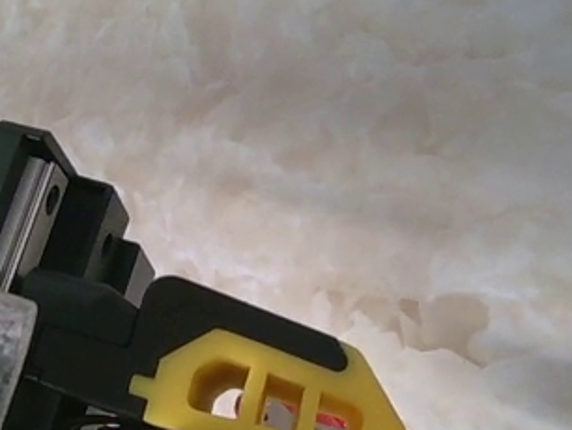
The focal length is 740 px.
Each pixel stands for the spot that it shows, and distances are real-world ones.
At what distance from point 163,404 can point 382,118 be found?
0.25m

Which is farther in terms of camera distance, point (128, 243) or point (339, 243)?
point (339, 243)

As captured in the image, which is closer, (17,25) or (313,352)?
(313,352)

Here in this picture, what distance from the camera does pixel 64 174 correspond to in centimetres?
14.5

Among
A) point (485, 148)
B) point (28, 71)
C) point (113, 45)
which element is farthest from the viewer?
point (28, 71)

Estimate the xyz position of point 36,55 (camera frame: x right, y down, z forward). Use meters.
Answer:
(-0.180, -0.114, 0.530)

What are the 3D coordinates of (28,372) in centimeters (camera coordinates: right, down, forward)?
(-4.3, 2.6, 11.6)

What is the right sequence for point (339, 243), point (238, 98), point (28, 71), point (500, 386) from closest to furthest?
point (500, 386) → point (339, 243) → point (238, 98) → point (28, 71)

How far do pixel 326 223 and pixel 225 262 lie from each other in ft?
0.20

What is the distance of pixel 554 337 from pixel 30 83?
0.40 metres

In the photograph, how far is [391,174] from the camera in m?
0.34

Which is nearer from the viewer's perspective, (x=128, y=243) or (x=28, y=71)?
(x=128, y=243)

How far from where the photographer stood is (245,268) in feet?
1.23

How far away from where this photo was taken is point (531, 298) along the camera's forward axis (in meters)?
0.29

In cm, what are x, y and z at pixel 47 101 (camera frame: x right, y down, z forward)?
(-16.5, -7.8, 50.9)

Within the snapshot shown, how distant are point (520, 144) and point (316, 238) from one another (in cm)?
9.8

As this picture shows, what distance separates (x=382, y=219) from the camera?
0.34 metres

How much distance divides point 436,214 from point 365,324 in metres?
0.06

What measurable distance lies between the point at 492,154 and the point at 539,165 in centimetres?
2.0

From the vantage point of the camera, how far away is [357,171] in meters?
0.35

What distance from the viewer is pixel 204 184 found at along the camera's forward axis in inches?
15.94

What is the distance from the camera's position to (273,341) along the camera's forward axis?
13.1 cm

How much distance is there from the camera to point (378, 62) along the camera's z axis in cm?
36.2
